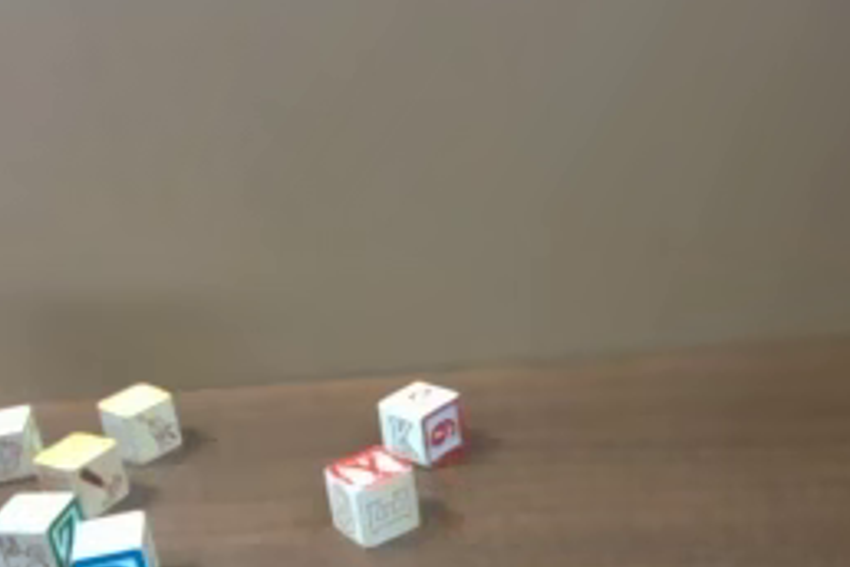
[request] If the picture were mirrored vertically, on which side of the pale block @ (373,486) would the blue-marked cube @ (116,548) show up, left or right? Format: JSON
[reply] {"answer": "left"}
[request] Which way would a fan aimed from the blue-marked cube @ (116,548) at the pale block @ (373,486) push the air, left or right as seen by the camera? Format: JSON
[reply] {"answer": "right"}
